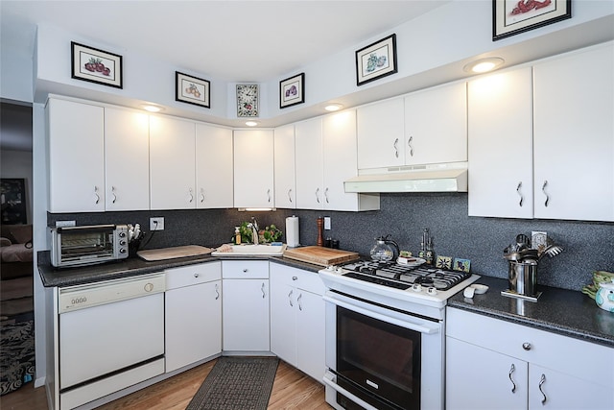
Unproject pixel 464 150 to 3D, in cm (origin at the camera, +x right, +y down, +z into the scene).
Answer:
(95, -33, 191)

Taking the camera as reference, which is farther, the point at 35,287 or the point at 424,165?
the point at 35,287

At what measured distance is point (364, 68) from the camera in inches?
84.3

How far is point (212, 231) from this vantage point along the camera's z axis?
339 cm

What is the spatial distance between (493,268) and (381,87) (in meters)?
1.38

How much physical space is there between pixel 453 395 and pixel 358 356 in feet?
1.88

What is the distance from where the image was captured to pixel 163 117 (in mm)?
2748

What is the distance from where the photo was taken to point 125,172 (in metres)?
2.53

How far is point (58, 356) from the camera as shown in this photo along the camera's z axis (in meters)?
1.97

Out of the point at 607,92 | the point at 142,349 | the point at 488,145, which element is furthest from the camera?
the point at 142,349

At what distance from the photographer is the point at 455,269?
7.16 feet

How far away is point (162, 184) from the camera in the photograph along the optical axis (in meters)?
2.75

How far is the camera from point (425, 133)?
2066 millimetres

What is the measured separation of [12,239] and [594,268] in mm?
8585

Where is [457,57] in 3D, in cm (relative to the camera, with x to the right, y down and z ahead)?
(80, -79, 170)

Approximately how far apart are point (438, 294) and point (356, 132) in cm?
136

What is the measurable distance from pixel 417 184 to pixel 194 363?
2.27m

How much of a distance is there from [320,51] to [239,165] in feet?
4.58

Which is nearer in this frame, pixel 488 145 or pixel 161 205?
pixel 488 145

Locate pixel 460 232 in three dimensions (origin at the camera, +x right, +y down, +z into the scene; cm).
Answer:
(106, 19, 218)

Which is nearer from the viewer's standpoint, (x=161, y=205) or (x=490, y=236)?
(x=490, y=236)

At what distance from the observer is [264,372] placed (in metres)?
2.58

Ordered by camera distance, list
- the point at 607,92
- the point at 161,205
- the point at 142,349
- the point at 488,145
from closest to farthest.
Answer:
1. the point at 607,92
2. the point at 488,145
3. the point at 142,349
4. the point at 161,205
